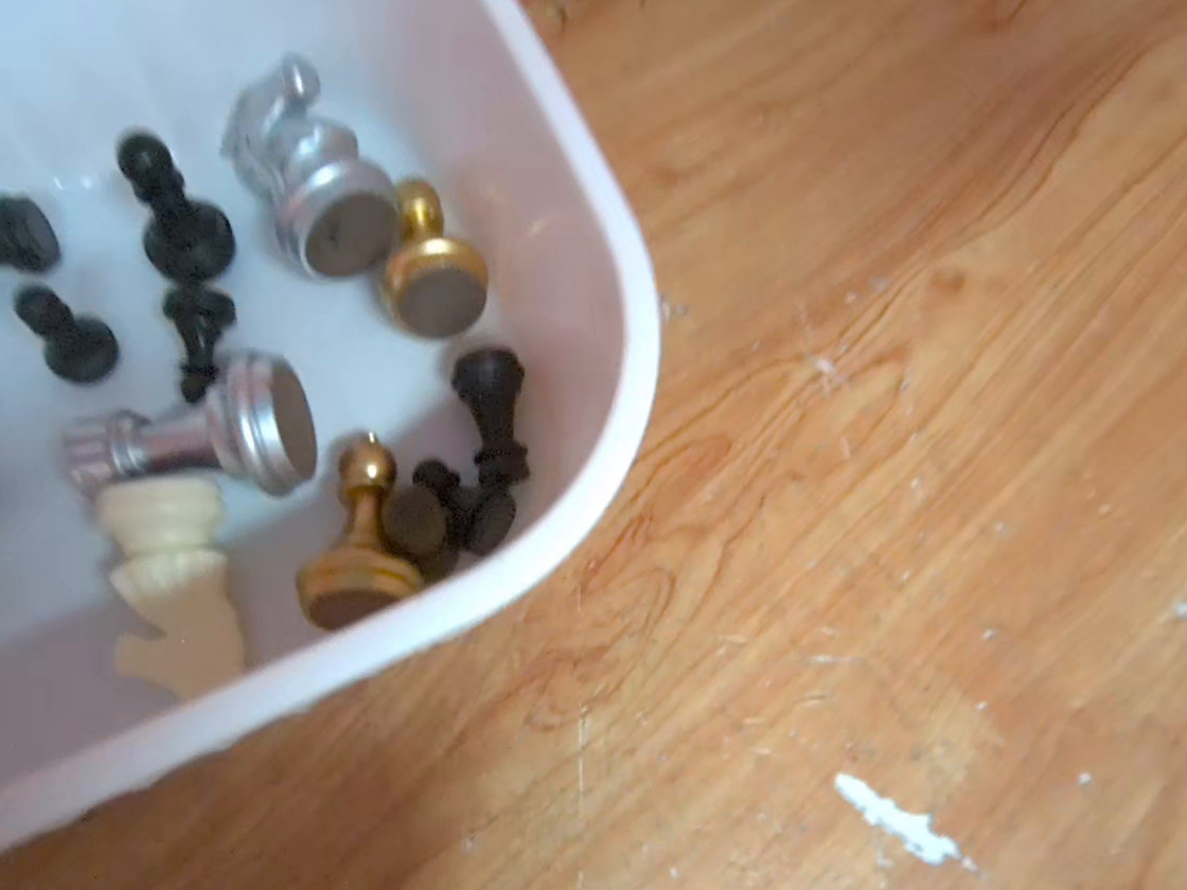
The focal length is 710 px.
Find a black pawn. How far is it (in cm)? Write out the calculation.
Position in the image: (78, 339)
Edges: (15, 308), (111, 368)
Size in the image = √((111 − 15)² + (368 − 308)²) = 113 px
Actual size ≈ 2.5 cm
Depth = focal length × actual size / size in the image = 710 × 2.5 / 113 = 15.7 cm
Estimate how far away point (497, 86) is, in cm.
13.4
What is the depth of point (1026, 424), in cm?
18.4
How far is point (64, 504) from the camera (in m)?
0.16
